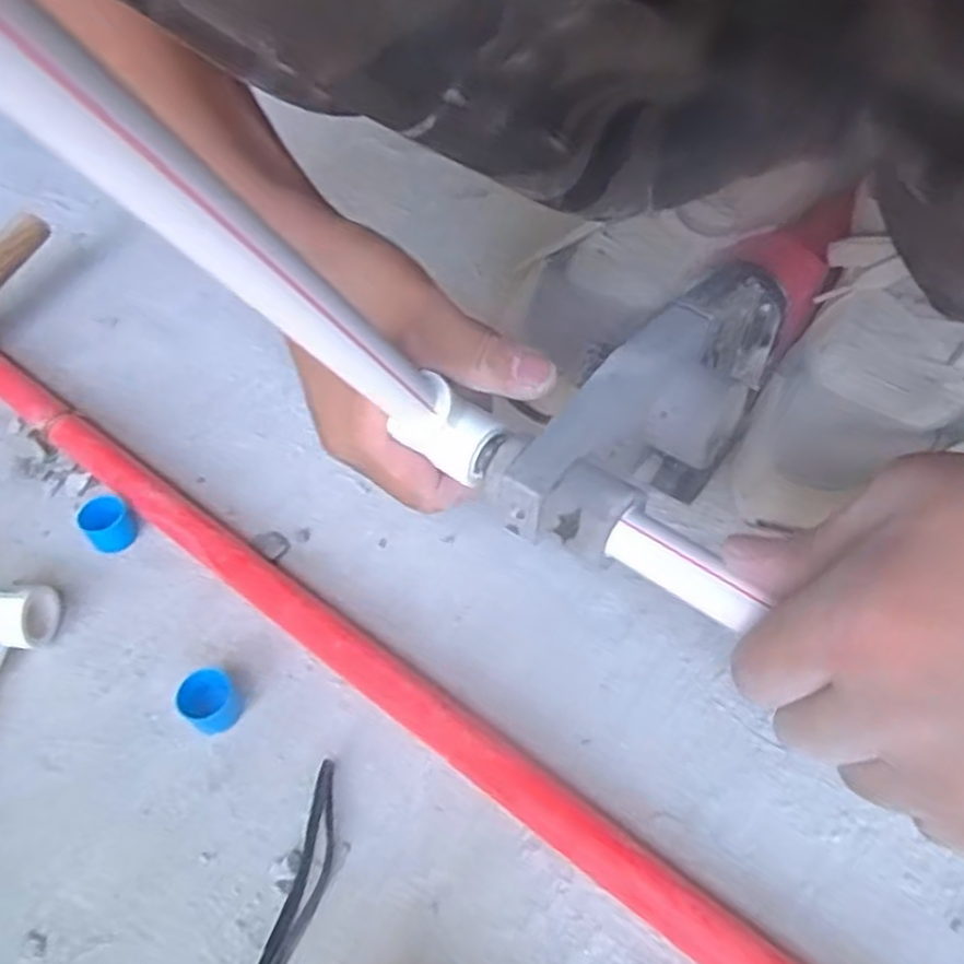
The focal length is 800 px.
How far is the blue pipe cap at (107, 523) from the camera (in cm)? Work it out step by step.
Edge pixels: (90, 498), (128, 548)
Actual span: about 3.2 cm
Apparent span = sqrt((128 - 90)^2 + (548 - 498)^2) = 63 px
Depth = focal length * actual span / apparent span = 800 * 3.2 / 63 = 40.6 cm
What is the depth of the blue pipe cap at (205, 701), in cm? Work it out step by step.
Edge pixels: (186, 676), (234, 725)
Actual span: about 3.0 cm
Apparent span = sqrt((234 - 186)^2 + (725 - 676)^2) = 69 px
Depth = focal length * actual span / apparent span = 800 * 3.0 / 69 = 34.8 cm
